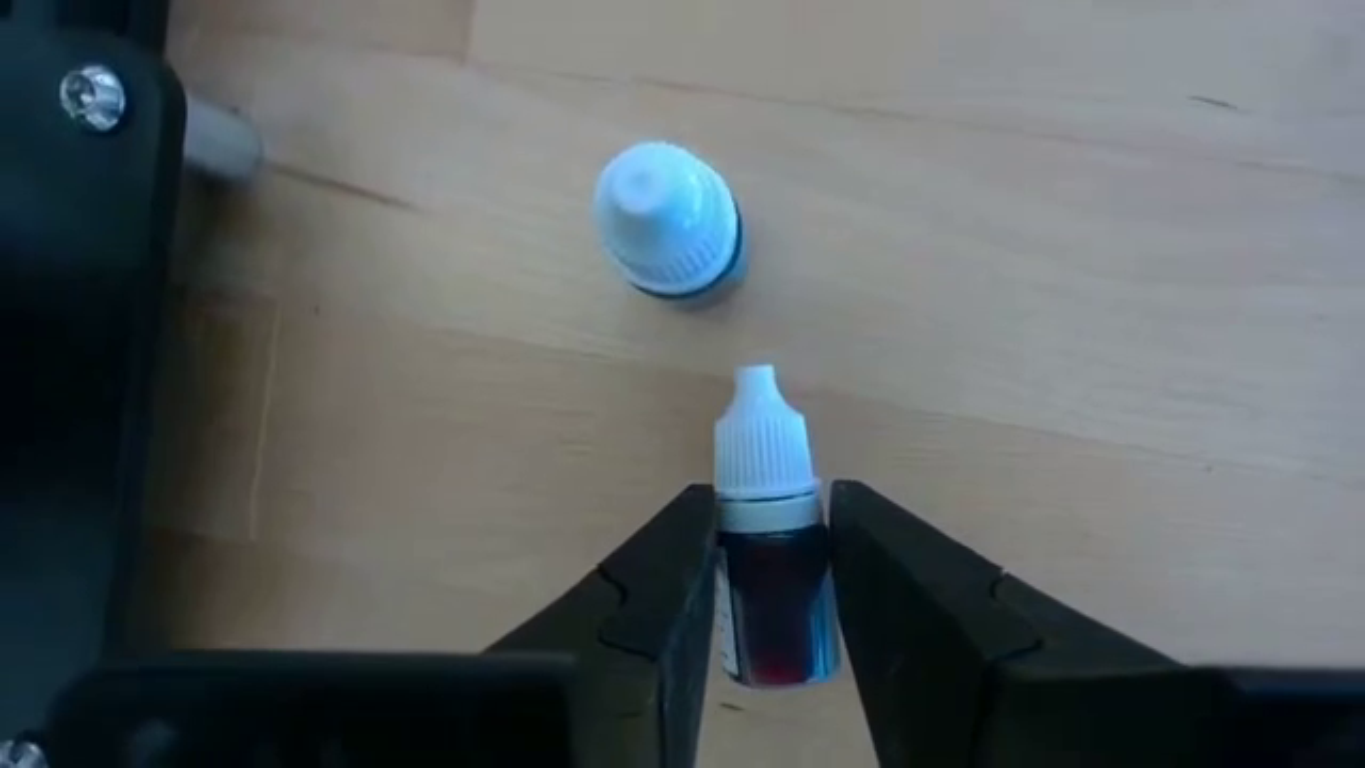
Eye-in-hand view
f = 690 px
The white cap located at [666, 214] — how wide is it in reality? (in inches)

Width-wise, the white cap located at [666, 214] comes in at 0.6 in.

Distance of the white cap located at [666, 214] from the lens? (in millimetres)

In this image, the depth of the white cap located at [666, 214] is roughly 77 mm.

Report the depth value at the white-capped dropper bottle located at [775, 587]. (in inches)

The white-capped dropper bottle located at [775, 587] appears at a camera distance of 4.0 in.

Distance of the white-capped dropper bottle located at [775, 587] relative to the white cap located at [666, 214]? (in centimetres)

From the white cap located at [666, 214] to the white-capped dropper bottle located at [775, 587] it is 5.6 cm.

